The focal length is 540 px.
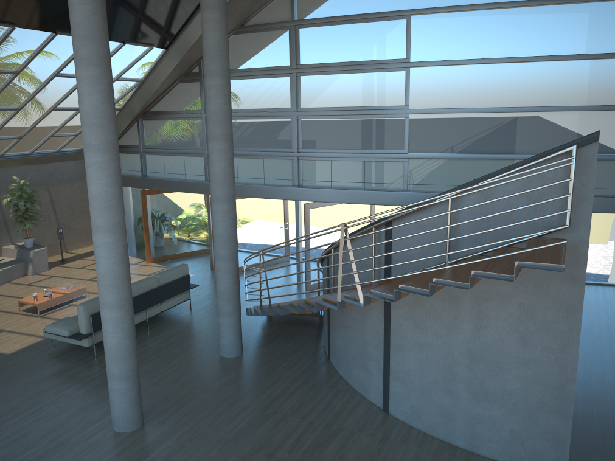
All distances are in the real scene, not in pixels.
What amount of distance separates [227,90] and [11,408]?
5.34 m

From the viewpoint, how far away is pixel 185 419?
6974 millimetres

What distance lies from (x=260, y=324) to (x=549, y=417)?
5.63 meters

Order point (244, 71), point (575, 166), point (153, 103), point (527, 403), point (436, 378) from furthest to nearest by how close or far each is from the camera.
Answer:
point (153, 103)
point (244, 71)
point (436, 378)
point (527, 403)
point (575, 166)

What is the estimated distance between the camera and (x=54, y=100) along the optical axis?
36.6ft

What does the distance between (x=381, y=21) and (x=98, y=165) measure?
6856 mm

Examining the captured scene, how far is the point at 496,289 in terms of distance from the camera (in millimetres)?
5681

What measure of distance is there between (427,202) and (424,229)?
13.1 inches

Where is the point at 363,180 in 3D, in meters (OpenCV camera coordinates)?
(1.19, -1.05, 11.42)

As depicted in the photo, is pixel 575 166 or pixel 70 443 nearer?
pixel 575 166

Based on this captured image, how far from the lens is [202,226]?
1520cm

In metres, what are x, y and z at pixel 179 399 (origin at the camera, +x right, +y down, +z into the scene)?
(-1.77, 2.34, 7.48)

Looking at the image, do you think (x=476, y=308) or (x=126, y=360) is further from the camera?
(x=126, y=360)

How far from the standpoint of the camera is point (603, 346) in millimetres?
8881

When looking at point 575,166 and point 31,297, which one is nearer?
point 575,166

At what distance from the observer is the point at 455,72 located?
1032 centimetres

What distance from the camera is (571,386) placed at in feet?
18.0

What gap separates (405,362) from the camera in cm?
665

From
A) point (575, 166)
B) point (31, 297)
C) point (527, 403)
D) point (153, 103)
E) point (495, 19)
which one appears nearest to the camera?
point (575, 166)

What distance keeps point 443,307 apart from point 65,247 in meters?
13.0

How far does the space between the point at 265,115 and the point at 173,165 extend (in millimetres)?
3228

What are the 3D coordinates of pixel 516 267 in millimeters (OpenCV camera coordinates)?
(1664, 298, 4296)

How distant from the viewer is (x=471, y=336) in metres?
5.94
